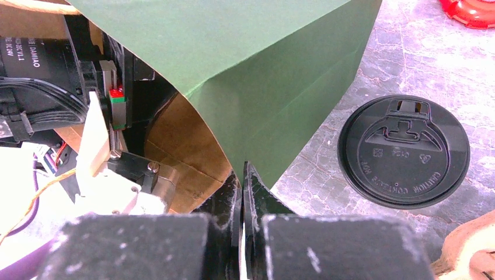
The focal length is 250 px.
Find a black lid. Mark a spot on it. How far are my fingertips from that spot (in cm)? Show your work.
Where the fingertips would meet: at (243, 169), depth ≈ 15.0 cm
Black lid: at (404, 142), depth ≈ 18.8 cm
Ahead = object depth - fingertip depth = 18.8 - 15.0 = 3.8 cm
Right of the fingertips ≈ 12.0 cm
Down from the fingertips ≈ -1.5 cm
Straight-line distance = √(ahead² + right² + down²) = √(3.8² + 12.0² + (-1.5)²) = 12.7 cm
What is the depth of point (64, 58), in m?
0.151
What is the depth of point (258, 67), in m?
0.115
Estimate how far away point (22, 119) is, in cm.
14.5
